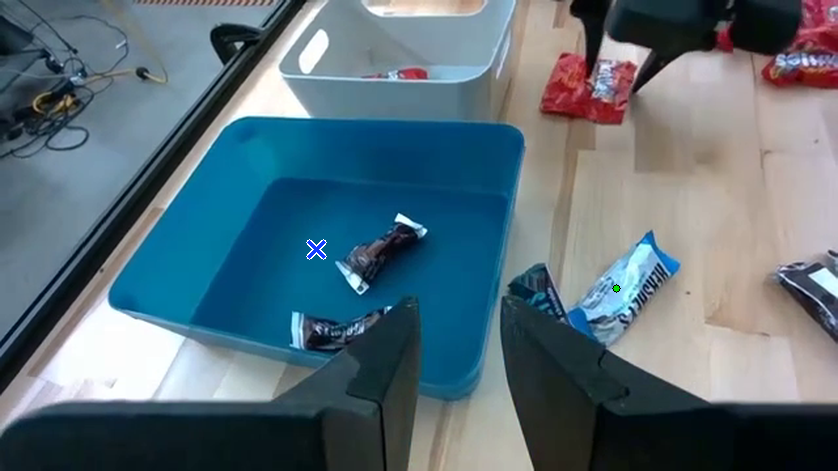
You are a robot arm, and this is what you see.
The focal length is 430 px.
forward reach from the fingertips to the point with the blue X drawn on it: 23.3 centimeters
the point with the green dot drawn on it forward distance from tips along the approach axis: 14.7 centimeters
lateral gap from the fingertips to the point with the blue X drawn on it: 10.0 centimeters left
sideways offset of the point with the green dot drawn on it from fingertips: 11.2 centimeters right
